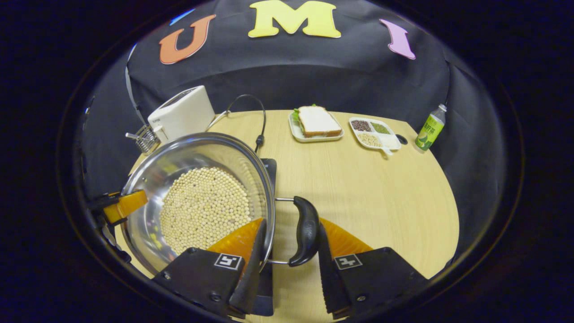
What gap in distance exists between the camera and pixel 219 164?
0.219 metres

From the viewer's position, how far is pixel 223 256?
6.5 cm

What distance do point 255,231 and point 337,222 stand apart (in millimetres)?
175

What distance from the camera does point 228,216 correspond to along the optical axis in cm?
18.0

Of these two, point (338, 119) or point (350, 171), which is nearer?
point (350, 171)

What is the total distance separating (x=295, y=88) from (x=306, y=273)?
0.646m

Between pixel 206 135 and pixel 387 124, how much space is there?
1.911ft

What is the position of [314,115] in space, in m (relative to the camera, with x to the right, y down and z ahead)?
(0.076, -0.164, 0.390)

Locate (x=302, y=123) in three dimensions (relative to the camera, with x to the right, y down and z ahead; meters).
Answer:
(0.040, -0.126, 0.367)

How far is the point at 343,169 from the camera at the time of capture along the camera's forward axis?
12.33 inches

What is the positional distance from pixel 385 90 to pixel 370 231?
2.165ft

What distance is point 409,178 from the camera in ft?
0.923

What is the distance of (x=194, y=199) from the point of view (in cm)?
19.4

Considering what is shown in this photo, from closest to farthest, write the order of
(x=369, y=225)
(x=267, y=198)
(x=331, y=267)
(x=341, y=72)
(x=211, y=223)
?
(x=331, y=267) → (x=267, y=198) → (x=211, y=223) → (x=369, y=225) → (x=341, y=72)

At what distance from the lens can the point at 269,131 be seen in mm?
404

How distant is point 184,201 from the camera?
0.190 m

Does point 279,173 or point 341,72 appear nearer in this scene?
point 279,173

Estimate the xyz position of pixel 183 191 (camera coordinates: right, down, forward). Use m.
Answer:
(-0.184, 0.053, 0.201)

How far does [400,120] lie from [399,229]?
0.706 m

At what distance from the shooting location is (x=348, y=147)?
361mm

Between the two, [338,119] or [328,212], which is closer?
[328,212]

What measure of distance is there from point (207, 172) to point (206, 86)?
0.484 m

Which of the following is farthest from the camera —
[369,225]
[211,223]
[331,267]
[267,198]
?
[369,225]
